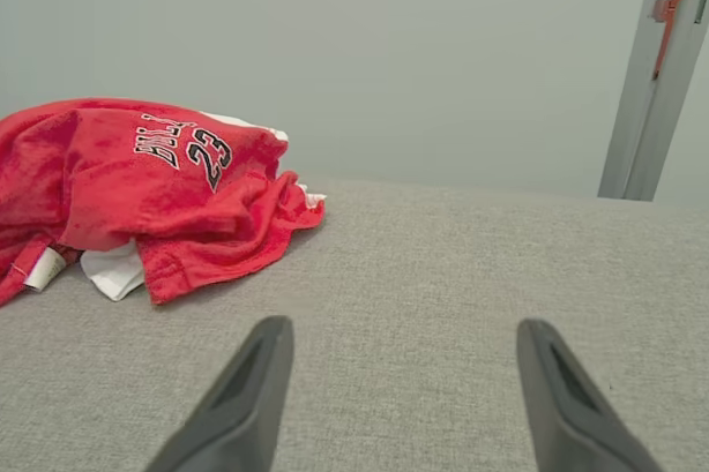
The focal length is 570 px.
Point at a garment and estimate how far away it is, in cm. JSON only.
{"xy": [101, 190], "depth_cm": 30.6}
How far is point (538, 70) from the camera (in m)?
0.681
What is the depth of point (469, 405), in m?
0.248
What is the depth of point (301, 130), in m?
0.756
